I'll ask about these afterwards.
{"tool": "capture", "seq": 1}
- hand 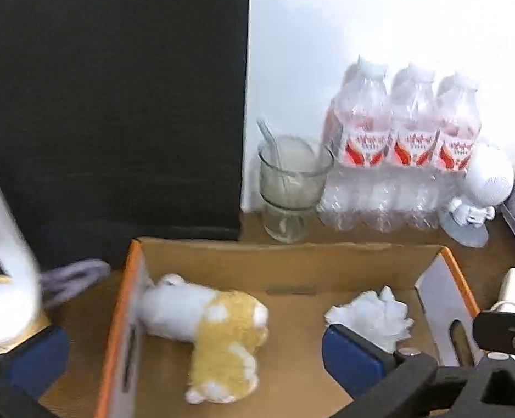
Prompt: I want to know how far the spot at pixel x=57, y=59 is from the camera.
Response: Around 30.0 cm.

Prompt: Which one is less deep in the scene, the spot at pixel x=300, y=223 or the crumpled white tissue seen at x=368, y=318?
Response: The crumpled white tissue seen at x=368, y=318.

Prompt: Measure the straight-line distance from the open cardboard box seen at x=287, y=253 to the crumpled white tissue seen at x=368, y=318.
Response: Around 10.6 cm.

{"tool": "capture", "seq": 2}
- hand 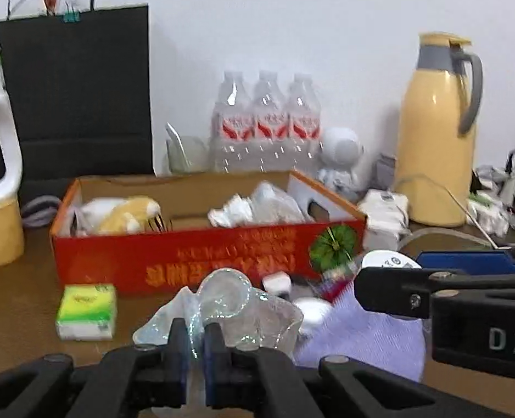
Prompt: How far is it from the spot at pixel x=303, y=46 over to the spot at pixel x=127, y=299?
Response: Around 55.4 cm.

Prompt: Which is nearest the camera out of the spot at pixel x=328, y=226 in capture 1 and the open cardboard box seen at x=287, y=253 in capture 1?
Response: The open cardboard box seen at x=287, y=253 in capture 1.

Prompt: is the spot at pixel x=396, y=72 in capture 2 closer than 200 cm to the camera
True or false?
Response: True.

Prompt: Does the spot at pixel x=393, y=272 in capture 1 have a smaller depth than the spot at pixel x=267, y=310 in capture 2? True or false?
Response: False.

